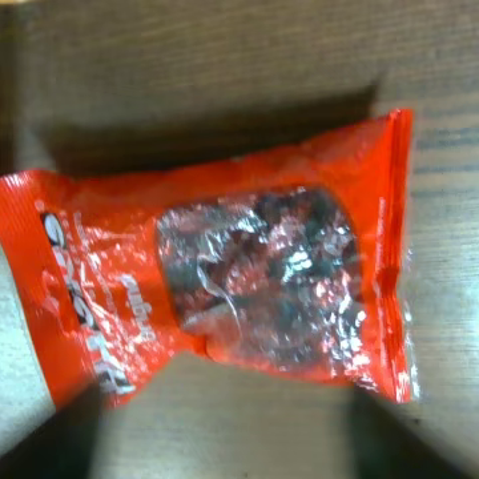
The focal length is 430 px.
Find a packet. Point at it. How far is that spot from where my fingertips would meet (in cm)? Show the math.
Where the fingertips would meet: at (221, 397), depth ~ 9.5 cm
Packet: at (224, 260), depth ~ 14.4 cm
Ahead = object depth - fingertip depth = 14.4 - 9.5 = 4.9 cm
Right of the fingertips ~ 0.1 cm
Down from the fingertips ~ -2.8 cm
Total distance = sqrt(ahead**2 + right**2 + down**2) = sqrt(4.9**2 + 0.1**2 + (-2.8)**2) = 5.6 cm
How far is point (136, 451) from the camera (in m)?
0.259
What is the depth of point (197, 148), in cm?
17.2
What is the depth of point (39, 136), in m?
0.183
